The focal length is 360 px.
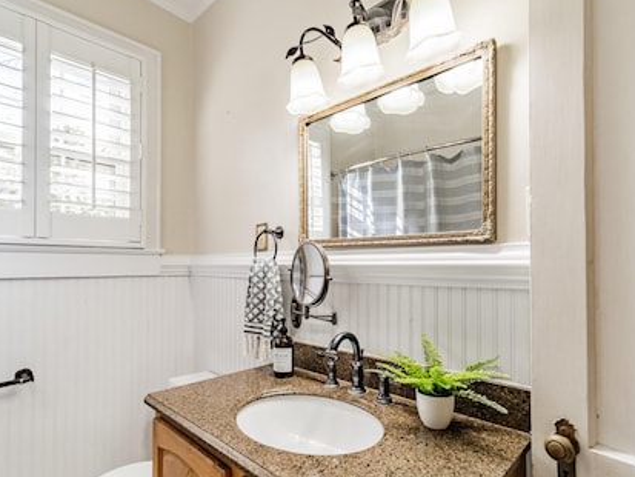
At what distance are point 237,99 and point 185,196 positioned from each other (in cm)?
63

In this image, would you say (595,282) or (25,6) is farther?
(25,6)

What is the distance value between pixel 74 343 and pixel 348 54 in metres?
1.69

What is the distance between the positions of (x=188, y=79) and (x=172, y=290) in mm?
1229

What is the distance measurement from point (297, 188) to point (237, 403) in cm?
84

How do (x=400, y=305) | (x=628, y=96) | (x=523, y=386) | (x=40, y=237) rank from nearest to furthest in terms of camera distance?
(x=628, y=96)
(x=523, y=386)
(x=400, y=305)
(x=40, y=237)

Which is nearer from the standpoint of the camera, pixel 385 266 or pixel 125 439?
pixel 385 266

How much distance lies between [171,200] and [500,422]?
1.85m

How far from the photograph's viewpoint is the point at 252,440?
81 centimetres

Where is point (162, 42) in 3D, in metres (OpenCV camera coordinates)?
(-0.86, -1.07, 2.08)

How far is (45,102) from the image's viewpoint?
1630 millimetres

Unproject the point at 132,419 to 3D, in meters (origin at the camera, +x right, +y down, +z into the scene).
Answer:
(-0.96, 0.94, 1.78)

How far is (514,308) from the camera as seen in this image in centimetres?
90

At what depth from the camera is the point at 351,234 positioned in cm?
127

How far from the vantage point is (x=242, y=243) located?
5.72 feet

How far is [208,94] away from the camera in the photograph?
205cm

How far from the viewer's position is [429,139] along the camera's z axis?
1097 mm

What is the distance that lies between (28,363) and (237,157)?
1.30 metres

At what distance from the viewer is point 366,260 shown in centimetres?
121

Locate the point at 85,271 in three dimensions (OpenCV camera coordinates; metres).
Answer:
(-1.10, 0.16, 1.68)

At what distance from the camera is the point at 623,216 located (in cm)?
61

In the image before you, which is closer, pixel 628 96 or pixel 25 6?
pixel 628 96

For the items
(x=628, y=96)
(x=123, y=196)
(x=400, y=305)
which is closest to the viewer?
(x=628, y=96)
